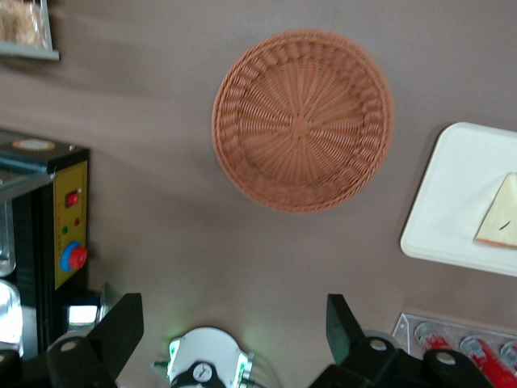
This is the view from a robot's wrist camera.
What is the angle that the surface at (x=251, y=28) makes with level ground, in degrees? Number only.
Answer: 0
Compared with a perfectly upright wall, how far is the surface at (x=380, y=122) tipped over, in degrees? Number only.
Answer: 31
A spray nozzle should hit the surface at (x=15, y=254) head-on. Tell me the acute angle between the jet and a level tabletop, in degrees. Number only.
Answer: 73
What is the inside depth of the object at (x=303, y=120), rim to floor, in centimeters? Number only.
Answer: 4.6
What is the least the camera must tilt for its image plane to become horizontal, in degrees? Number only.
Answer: 19
